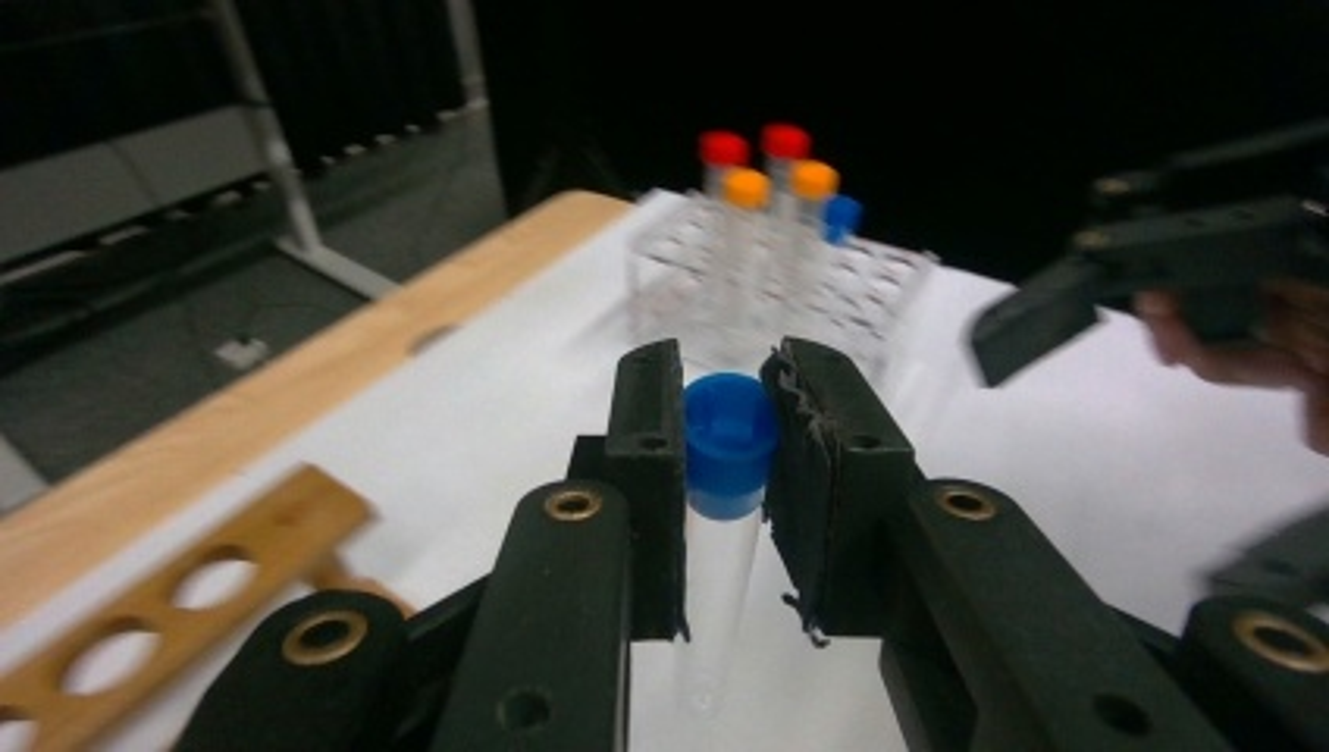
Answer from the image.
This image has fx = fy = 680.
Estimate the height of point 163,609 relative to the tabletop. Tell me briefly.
Measured up from the tabletop, point 163,609 is at 8.6 centimetres.

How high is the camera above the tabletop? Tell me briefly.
The camera is 25.8 centimetres above the tabletop.

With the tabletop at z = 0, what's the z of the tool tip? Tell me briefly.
The fingertips are 18.2 centimetres off the tabletop.

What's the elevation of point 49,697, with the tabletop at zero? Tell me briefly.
Relative to the tabletop, the height of point 49,697 is 8.5 centimetres.

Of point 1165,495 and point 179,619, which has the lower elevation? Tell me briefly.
Of point 1165,495 and point 179,619, point 1165,495 is lower.

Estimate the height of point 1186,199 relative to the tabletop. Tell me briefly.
Point 1186,199 is 17.4 centimetres above the tabletop.

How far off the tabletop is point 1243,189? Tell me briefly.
Measured up from the tabletop, point 1243,189 is at 18.0 centimetres.

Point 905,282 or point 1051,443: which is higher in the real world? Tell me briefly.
The one that's higher is point 905,282.

